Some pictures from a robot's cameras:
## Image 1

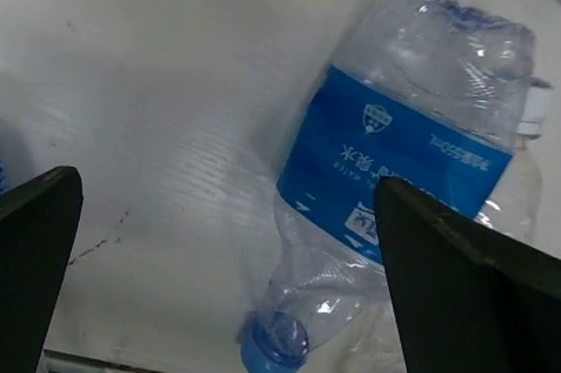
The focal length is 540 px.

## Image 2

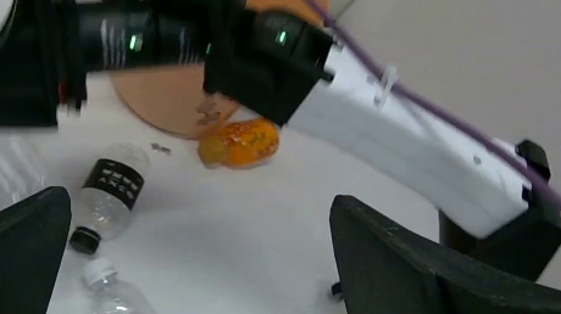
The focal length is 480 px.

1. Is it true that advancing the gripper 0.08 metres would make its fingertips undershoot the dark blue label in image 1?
No.
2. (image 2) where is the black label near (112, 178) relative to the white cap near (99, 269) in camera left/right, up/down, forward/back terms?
Right 0.004 metres, then up 0.091 metres, then forward 0.044 metres.
